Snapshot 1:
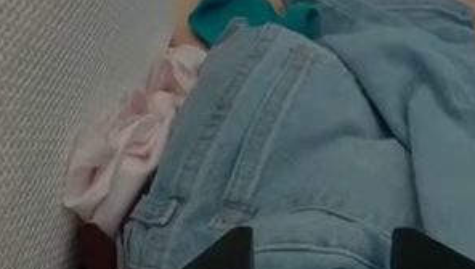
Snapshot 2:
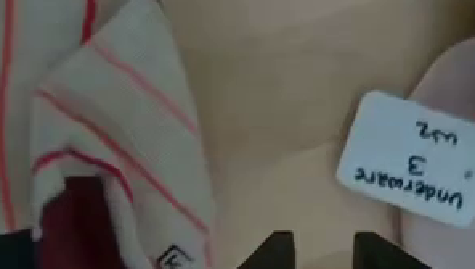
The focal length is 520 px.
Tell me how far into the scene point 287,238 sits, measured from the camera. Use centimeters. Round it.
10 centimetres
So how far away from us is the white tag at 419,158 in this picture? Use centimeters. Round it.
17 centimetres
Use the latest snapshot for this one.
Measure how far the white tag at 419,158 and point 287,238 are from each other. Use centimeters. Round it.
9 centimetres
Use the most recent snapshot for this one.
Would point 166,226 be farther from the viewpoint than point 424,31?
nope
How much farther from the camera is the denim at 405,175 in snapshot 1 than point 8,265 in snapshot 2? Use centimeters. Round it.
9 centimetres
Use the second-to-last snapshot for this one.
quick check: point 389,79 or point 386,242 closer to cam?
point 386,242
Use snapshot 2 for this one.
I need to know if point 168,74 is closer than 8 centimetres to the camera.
nope
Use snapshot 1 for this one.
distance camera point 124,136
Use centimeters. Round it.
28 centimetres
